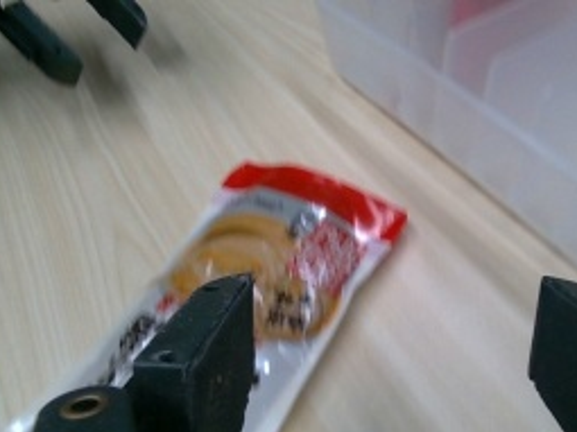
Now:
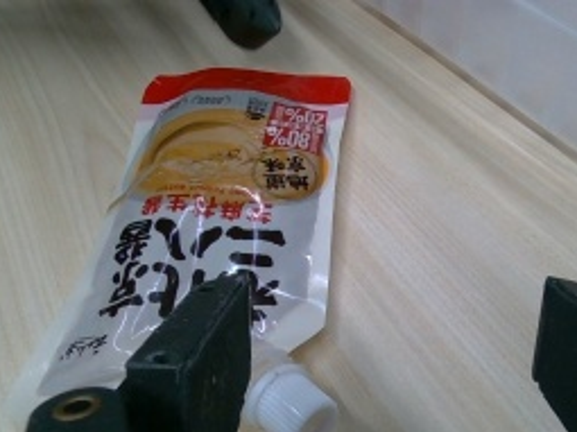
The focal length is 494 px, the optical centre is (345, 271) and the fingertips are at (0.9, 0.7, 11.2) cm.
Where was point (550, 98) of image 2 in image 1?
[558, 220]
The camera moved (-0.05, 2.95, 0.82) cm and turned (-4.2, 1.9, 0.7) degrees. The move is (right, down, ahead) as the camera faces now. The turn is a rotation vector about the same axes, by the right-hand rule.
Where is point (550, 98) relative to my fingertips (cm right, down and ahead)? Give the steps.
Match in image 1: (558, 220)
Lens distortion: small
Corrected for the turn = (558, 220) rotated by (4.2, -1.9, -0.7) degrees = (540, 182)
Shift in y = 182 - 98 = 84 px
Pixels from centre = 182 - 271 = -89 px
Depth = (focal length * move down - pixels from centre * move ahead) / shift = (494 * 2.95 - (-89) * 0.82) / 84 = (1457.3 - (-72.98)) / 84 = 1530.28 / 84 = 18.2 cm
Right of the camera = (x - centre x) * depth / focal length = (550 - 345) * 18.2 / 494 = 7.6 cm
Down from the camera = (y - centre y) * depth / focal length = (98 - 271) * 18.2 / 494 = -6.4 cm
Offset = (right, down, depth) - fingertips = (7.6, -6.4, 18.2) - (0.9, 0.7, 11.2) = (6.7, -7.1, 7.0) cm
Is that point where the fingertips would close? no
